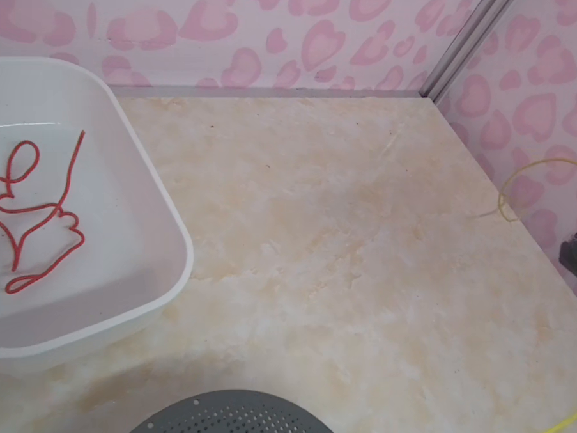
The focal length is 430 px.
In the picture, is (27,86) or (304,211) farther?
(304,211)

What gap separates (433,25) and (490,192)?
27.1cm

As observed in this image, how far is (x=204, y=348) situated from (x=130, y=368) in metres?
0.060

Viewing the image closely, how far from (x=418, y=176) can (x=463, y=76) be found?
0.909 feet

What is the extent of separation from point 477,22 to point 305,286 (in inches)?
22.27

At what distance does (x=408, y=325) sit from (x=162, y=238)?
276 mm

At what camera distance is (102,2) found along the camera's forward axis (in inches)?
18.09

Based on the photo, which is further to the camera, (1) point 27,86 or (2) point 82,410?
(1) point 27,86

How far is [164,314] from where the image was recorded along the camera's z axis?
37.0 cm

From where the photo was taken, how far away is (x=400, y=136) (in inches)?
26.98

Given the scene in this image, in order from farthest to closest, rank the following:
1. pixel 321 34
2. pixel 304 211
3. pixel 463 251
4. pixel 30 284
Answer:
1. pixel 321 34
2. pixel 463 251
3. pixel 304 211
4. pixel 30 284

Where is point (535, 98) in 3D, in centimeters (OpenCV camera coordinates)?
(40.8, -18.1, 70.2)

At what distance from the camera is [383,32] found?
0.675 m

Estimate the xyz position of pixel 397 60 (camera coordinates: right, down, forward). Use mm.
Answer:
(185, -244, 738)

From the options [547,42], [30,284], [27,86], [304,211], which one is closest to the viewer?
[30,284]

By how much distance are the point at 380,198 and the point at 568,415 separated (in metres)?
0.334

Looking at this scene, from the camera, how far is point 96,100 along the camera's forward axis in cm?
41.0

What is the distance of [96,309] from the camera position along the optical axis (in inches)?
13.66

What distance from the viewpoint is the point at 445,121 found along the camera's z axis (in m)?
0.774

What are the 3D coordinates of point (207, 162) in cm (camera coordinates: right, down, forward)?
(-9.0, -5.5, 49.4)

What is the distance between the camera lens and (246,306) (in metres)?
0.404

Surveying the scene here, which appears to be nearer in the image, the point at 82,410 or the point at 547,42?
the point at 82,410

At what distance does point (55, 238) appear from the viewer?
36.9 centimetres
